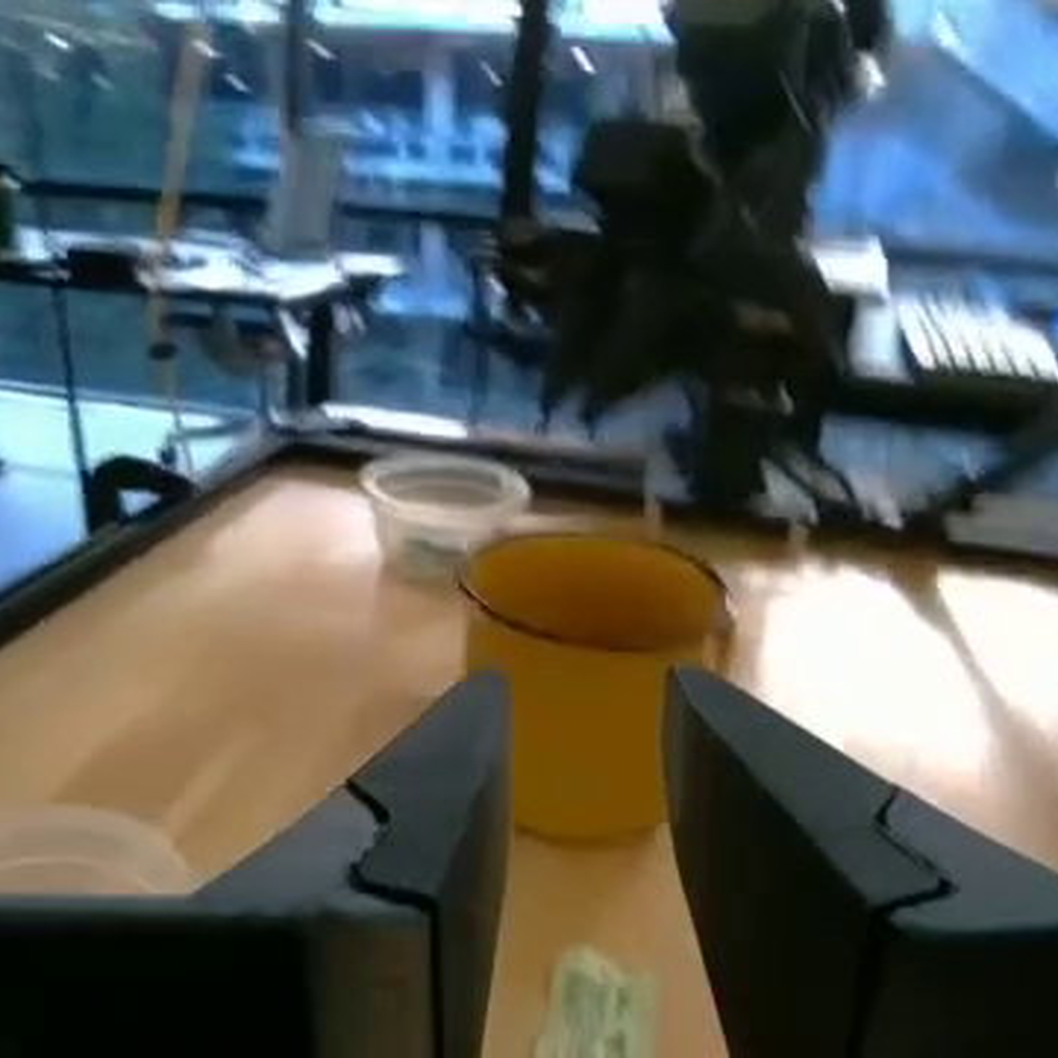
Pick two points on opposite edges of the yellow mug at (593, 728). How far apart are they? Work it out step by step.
Real size ~ 13.3 cm
Edges: (593, 536), (593, 839)
Size in the image = 839 - 536 = 303 px
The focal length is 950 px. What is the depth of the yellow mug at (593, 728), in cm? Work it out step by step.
Depth = focal length * real size / size in the image = 950 * 13.3 / 303 = 41.7 cm
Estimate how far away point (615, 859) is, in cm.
37.7
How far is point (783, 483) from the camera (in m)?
0.755
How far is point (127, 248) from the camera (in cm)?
224.5
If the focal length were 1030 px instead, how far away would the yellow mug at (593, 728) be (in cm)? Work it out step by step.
Depth = focal length * real size / size in the image = 1030 * 13.3 / 303 = 45.2 cm
